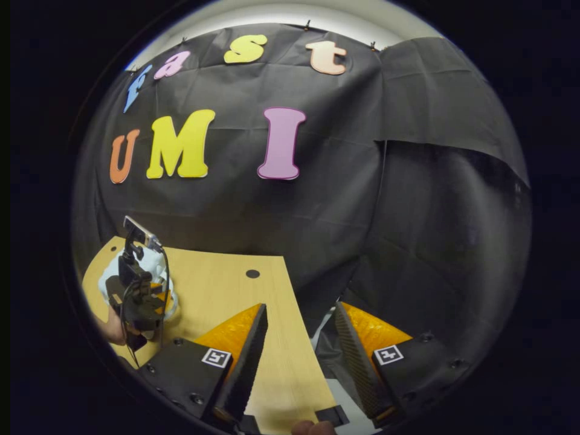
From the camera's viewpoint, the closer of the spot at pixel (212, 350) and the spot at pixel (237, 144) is the spot at pixel (212, 350).
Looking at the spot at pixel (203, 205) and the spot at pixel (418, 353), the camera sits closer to the spot at pixel (418, 353).
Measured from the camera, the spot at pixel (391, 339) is 76 mm away.
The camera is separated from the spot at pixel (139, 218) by 720 mm.
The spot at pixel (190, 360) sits 55 mm from the camera.
